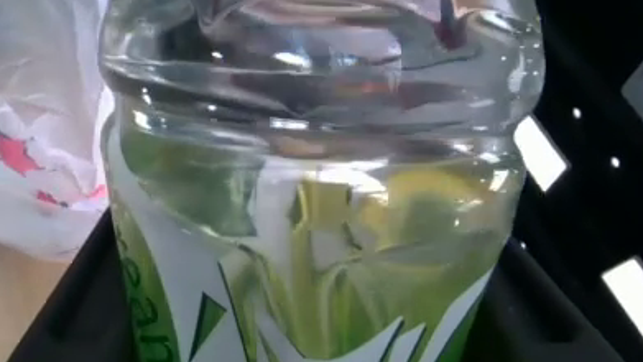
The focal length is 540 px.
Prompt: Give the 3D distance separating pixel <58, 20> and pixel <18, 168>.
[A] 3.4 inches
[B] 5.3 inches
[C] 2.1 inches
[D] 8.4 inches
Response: B

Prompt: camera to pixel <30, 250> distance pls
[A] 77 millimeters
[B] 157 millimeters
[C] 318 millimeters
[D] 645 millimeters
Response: C

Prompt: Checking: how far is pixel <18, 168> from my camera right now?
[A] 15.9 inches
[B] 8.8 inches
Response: A

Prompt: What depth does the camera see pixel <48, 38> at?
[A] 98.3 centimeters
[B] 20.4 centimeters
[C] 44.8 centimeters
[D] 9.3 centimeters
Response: C

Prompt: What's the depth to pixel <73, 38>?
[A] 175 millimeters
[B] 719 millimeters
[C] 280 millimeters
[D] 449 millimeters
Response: D

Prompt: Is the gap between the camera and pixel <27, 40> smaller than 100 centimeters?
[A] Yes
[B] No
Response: A

